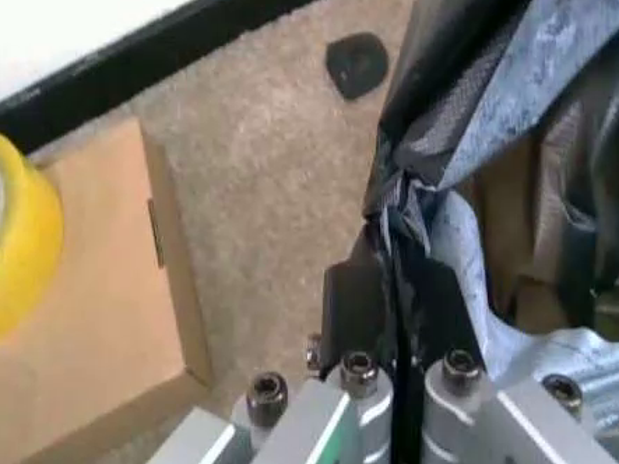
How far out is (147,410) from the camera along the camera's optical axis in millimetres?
337

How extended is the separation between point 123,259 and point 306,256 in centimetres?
14.9

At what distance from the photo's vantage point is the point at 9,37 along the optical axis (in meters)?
0.416

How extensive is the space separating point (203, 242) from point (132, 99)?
156 millimetres

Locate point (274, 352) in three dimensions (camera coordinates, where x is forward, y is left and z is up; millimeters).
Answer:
(379, 27, -76)

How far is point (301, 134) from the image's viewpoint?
1.474ft

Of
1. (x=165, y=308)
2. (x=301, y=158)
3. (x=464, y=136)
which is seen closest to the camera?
(x=464, y=136)

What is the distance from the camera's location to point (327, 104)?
456 mm

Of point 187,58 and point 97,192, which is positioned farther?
point 187,58

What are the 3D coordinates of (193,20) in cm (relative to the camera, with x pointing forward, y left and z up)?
(46.7, 11.4, 15.9)

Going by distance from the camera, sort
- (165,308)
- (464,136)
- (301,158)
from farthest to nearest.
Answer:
(301,158) → (165,308) → (464,136)

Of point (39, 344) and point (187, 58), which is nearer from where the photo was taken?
point (39, 344)

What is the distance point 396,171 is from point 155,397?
26.3 centimetres

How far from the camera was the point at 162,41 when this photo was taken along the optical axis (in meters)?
0.468

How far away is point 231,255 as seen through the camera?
0.420 meters

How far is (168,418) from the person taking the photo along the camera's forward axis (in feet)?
1.183

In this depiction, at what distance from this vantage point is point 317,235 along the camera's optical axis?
16.14 inches

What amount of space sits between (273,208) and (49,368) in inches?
7.93

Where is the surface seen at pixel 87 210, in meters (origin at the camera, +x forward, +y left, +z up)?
(0.380, 0.179, 0.013)

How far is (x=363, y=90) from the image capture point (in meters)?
0.451

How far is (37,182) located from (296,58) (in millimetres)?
254

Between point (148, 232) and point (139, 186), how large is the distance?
0.036 meters

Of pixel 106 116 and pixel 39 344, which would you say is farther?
pixel 106 116
